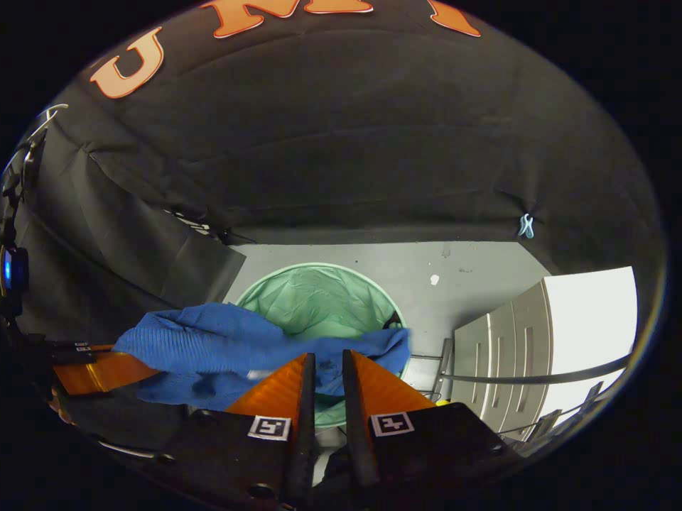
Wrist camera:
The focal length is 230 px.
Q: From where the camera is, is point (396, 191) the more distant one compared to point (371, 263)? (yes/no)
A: No
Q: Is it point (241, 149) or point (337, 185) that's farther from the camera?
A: Point (337, 185)
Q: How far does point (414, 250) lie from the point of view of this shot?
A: 40.8 in
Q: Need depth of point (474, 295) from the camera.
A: 33.3 in
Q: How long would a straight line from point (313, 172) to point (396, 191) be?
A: 11.6 in
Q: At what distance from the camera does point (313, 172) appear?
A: 26.9 in
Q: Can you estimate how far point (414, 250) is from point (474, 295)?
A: 14.5 in
